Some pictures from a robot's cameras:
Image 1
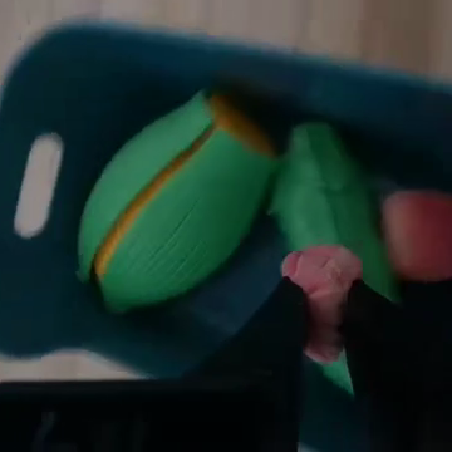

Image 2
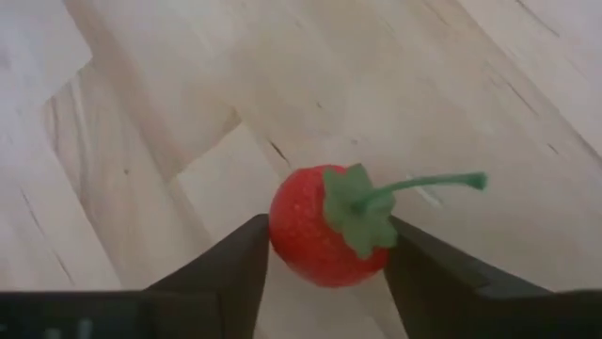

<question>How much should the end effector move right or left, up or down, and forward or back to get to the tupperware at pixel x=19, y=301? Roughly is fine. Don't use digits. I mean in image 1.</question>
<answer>ten centimetres left, then one centimetre down, then two centimetres forward</answer>
